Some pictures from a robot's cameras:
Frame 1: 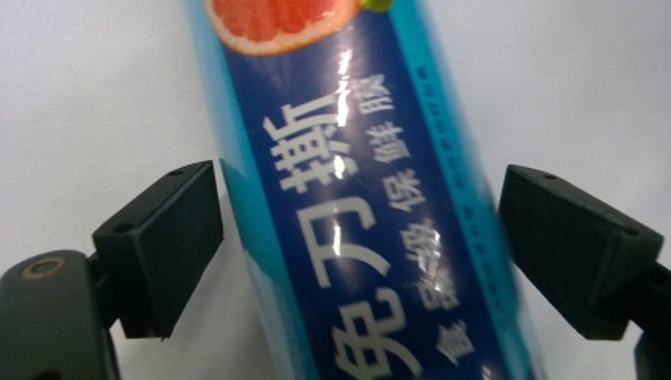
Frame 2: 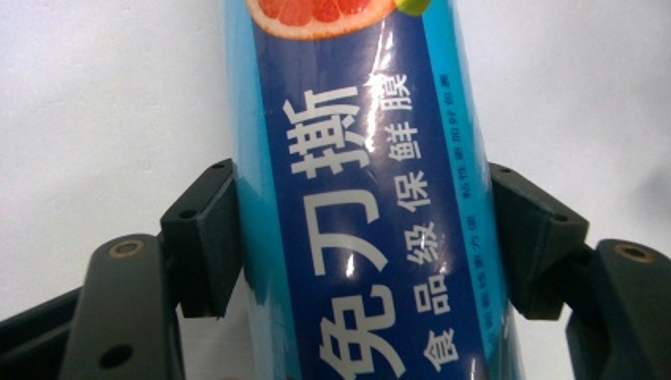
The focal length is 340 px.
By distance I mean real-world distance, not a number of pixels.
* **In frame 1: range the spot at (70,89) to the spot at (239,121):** 8.4 cm
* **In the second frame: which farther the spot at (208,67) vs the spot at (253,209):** The spot at (208,67)
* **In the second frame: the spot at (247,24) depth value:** 6.8 cm
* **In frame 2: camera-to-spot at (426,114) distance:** 6.2 cm
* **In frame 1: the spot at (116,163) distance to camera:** 11.2 cm
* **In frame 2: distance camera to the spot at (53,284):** 10.3 cm
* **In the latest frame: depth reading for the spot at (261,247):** 6.6 cm
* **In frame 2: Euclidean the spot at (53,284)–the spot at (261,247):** 8.2 cm
